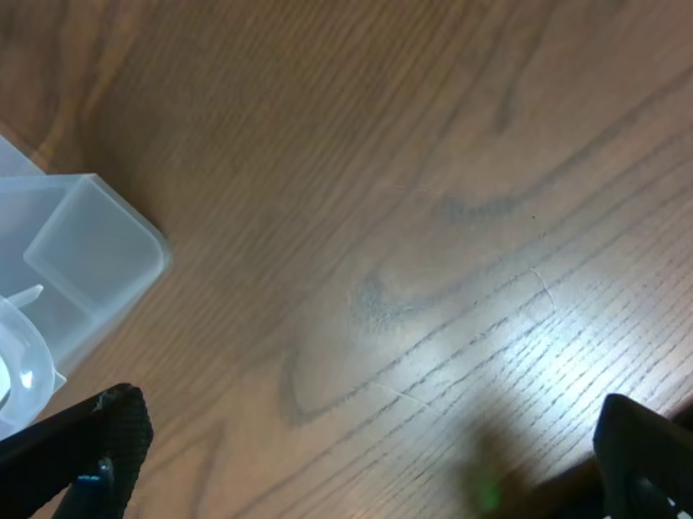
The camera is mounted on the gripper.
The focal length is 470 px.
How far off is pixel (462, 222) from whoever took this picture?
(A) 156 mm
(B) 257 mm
B
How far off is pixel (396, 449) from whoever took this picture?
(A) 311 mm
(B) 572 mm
A
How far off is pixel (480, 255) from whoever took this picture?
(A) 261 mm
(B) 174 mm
A
